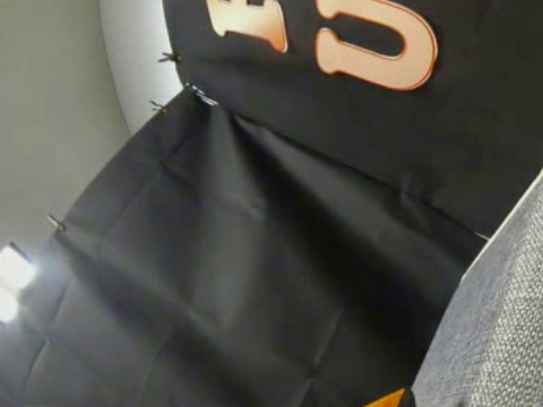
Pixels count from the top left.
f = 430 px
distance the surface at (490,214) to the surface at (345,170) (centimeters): 42.2
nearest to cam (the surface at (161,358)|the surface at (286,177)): surface at (161,358)
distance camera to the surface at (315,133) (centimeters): 123.1
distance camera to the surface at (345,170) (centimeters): 118.7
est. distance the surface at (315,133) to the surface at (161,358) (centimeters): 80.5
